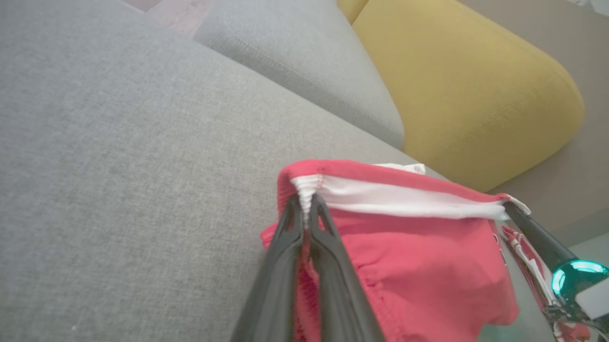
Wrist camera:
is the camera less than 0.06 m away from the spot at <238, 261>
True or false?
False.
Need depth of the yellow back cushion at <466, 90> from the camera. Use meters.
0.584 m.
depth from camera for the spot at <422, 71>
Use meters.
0.734 m.
